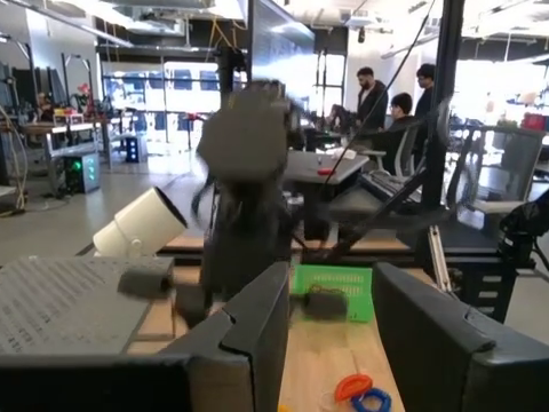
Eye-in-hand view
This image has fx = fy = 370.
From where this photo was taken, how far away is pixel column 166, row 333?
0.59 m
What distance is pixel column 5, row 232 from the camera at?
3.26 m
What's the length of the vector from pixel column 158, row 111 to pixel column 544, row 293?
4.76 m
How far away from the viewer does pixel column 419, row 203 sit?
0.82 m
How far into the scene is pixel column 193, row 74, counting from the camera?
5.09 m
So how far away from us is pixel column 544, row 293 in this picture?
2.36 m
